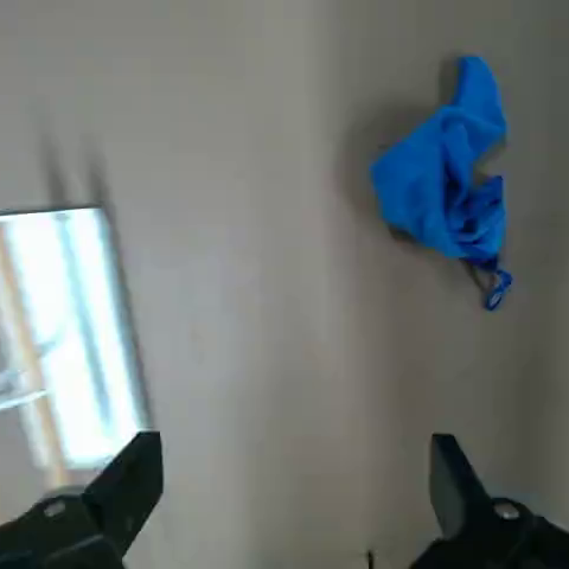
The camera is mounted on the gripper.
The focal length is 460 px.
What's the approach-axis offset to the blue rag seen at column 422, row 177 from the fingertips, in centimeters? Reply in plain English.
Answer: The gripper's remaining advance to be level with the blue rag seen at column 422, row 177 is 19.9 cm.
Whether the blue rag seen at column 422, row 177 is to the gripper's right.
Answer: Yep
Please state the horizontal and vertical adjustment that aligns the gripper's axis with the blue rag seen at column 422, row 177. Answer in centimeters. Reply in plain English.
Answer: To line the gripper up with the blue rag seen at column 422, row 177 in its own frame, it should move 7.8 cm right and 11.0 cm up.
